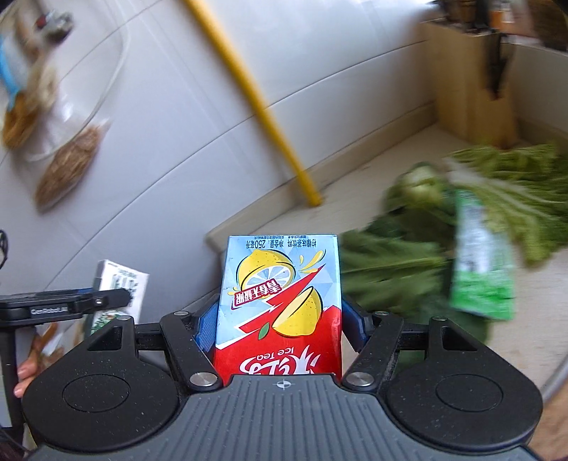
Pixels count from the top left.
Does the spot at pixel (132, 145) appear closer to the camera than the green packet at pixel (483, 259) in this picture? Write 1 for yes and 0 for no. 0
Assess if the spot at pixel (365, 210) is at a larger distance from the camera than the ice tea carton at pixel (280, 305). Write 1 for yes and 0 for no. 1
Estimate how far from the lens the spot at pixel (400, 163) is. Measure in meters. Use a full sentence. The spot at pixel (400, 163) has a depth from the camera of 0.393 meters.
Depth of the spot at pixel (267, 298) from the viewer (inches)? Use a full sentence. The spot at pixel (267, 298) has a depth from the camera of 4.9 inches.
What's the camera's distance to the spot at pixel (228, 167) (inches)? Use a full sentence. In this image, the depth of the spot at pixel (228, 167) is roughly 15.8 inches.
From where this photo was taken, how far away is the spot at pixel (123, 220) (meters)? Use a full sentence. Measured from the camera, the spot at pixel (123, 220) is 0.393 meters away.
